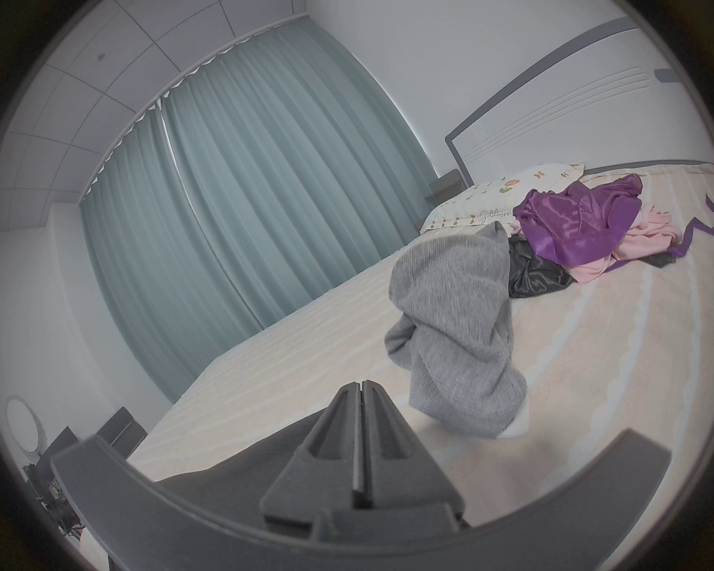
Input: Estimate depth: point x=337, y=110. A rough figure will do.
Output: 113cm
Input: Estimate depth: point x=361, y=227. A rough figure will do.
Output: 130cm
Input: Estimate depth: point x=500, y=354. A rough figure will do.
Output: 11cm
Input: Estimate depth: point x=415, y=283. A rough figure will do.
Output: 21cm
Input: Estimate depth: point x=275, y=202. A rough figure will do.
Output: 119cm
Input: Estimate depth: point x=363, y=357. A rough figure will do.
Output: 31cm
